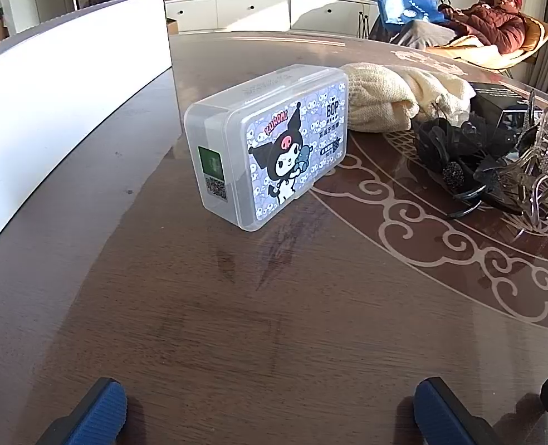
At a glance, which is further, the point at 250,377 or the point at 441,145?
the point at 441,145

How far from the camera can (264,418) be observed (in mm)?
107

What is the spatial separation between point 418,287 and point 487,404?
0.063m

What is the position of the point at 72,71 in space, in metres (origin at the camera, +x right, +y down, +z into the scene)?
(-0.153, -0.125, 0.218)

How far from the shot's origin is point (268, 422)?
0.347ft

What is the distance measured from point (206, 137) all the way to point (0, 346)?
143 millimetres

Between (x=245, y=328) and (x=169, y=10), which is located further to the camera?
(x=169, y=10)

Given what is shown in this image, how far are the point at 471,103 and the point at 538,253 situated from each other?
162mm

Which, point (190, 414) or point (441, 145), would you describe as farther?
point (441, 145)

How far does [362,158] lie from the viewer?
8.97 inches

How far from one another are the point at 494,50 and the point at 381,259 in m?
1.831

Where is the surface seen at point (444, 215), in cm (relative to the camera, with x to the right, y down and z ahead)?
(10.1, -0.8, 18.8)

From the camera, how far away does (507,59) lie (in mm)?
1439

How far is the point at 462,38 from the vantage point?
4.584 feet

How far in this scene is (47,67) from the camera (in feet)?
0.616

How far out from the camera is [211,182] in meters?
0.162

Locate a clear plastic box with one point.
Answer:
(270, 143)

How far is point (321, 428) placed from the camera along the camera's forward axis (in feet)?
0.341
